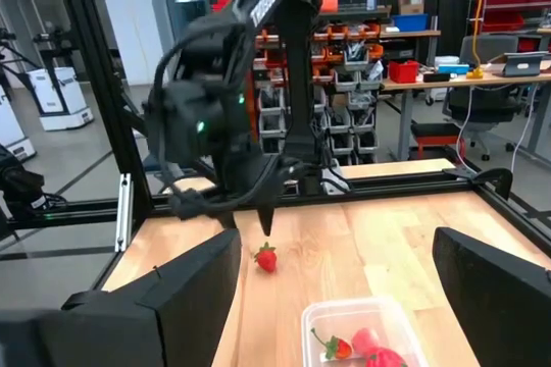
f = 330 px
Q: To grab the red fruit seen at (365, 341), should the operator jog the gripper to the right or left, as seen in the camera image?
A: Right
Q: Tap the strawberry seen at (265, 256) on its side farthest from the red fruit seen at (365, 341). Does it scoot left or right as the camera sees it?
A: Right
